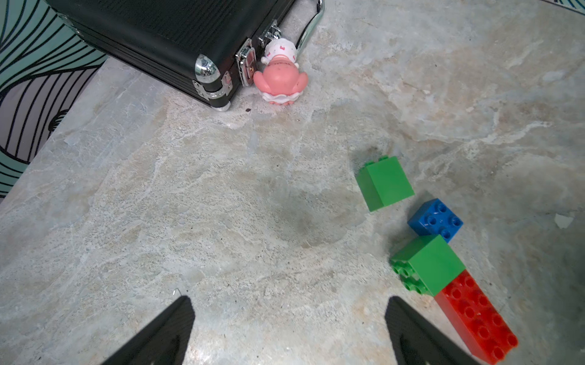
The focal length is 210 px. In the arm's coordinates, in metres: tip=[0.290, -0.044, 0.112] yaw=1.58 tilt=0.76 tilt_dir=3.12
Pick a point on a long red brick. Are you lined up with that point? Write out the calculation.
Long red brick: pixel (478, 318)
Going straight down, the gripper lands at: (286, 276)
Offset right in the picture ≈ 0.166 m
Offset up in the picture ≈ -0.031 m
Picture right, in the arm's axes = (cos(yaw), sin(yaw)) = (cos(1.58), sin(1.58)) = (-0.009, 1.000)
Picture up, in the arm's axes = (-sin(yaw), cos(yaw)) = (-1.000, -0.009)
Move = offset right × picture right + offset up × picture up = 0.166 × (-0.009, 1.000) + (-0.031) × (-1.000, -0.009) = (0.030, 0.166) m
Target = tip + move = (0.290, -0.044) + (0.030, 0.166) = (0.320, 0.122) m
Distance to move = √(0.030² + 0.166²) = 0.169 m
Lined up (within 0.02 m)? 0.169 ≥ 0.02, so no
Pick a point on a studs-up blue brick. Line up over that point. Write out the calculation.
Studs-up blue brick: pixel (436, 217)
Going straight down, the gripper lands at: (286, 276)
Offset right in the picture ≈ 0.142 m
Offset up in the picture ≈ 0.050 m
Picture right, in the arm's axes = (cos(yaw), sin(yaw)) = (cos(1.58), sin(1.58)) = (-0.009, 1.000)
Picture up, in the arm's axes = (-sin(yaw), cos(yaw)) = (-1.000, -0.009)
Move = offset right × picture right + offset up × picture up = 0.142 × (-0.009, 1.000) + 0.050 × (-1.000, -0.009) = (-0.051, 0.142) m
Target = tip + move = (0.290, -0.044) + (-0.051, 0.142) = (0.239, 0.098) m
Distance to move = √((-0.051)² + 0.142²) = 0.151 m
Lined up already (within 0.02 m)? 0.151 ≥ 0.02, so no
